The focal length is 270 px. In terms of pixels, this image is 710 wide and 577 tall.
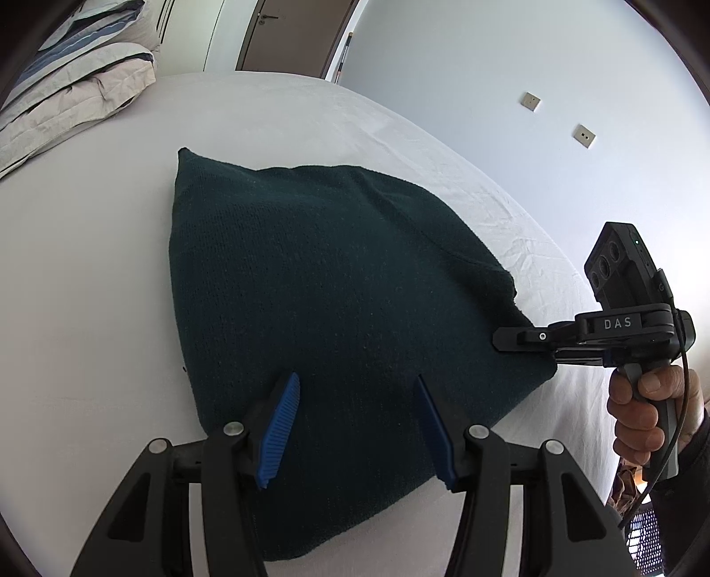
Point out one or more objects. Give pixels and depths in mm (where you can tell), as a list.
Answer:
- white bed (89, 275)
- door (289, 35)
- dark green knitted garment (319, 310): 145 mm

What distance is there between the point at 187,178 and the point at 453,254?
228 mm

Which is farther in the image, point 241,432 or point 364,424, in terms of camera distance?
point 364,424

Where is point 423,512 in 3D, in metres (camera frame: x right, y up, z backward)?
(0.039, -0.117, -0.118)

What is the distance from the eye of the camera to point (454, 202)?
385 mm

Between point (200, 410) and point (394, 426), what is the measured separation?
0.317 feet

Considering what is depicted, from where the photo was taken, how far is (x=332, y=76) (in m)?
1.939

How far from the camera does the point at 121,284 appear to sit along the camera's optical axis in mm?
136

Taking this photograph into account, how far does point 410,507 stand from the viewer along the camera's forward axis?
4.66 inches

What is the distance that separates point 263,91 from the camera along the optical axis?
53.3 cm

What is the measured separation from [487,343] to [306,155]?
31.4 centimetres

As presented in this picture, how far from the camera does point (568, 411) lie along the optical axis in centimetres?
20.4

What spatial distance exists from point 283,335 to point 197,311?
47 mm

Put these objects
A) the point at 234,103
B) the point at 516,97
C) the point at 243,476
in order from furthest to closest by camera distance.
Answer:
the point at 516,97 > the point at 234,103 > the point at 243,476

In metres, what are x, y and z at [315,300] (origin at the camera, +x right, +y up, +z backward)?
(-0.021, 0.003, -0.147)

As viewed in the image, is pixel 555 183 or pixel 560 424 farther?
pixel 555 183

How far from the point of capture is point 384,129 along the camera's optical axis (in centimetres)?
53.6

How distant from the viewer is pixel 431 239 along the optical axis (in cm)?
21.5
